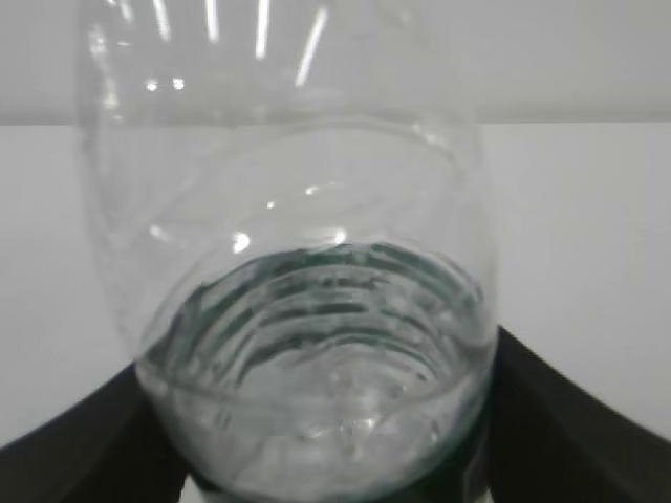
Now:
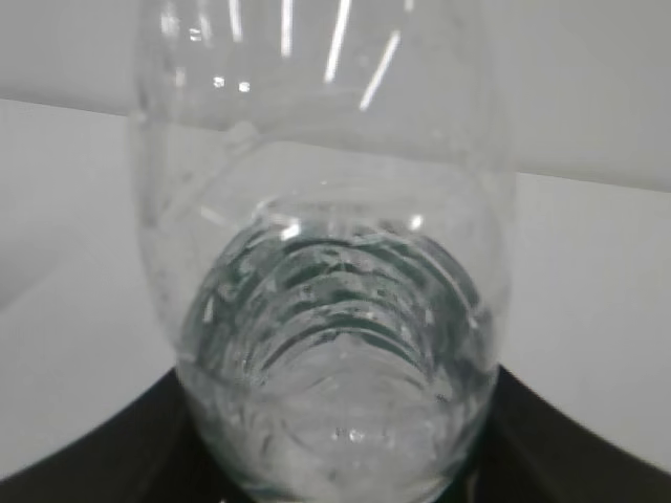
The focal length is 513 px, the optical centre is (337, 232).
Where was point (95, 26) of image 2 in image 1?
[45, 14]
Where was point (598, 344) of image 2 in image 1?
out of view
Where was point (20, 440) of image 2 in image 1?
out of view
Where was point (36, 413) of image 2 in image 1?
out of view
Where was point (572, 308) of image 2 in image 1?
out of view
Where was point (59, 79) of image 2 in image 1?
[23, 87]
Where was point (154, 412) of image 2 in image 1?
on the gripper
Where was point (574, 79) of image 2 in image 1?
out of view
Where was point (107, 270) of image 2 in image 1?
[27, 322]
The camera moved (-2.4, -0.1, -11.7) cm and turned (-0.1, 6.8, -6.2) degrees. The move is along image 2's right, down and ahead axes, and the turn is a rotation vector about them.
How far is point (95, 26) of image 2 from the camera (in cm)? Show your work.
Match in image 1: (45, 14)
Lens distortion: small
Corrected for the turn = (45, 14) rotated by (0.1, -6.8, 6.2) degrees = (-14, -40)
Parallax in x = -14 − 95 = -109 px
Pixels from centre = -14 − 337 = -351 px
Depth = (focal length × move right − pixels from centre × move ahead) / parallax = (513 × (-2.4) − (-351) × (-11.7)) / (-109) = (-1231.2 − 4106.7) / (-109) = -5337.9 / (-109) = 49.0 cm
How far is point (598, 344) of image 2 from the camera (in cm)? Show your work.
Match in image 1: out of view, so can't triangulate
Depth by eye ≈ 28.7 cm
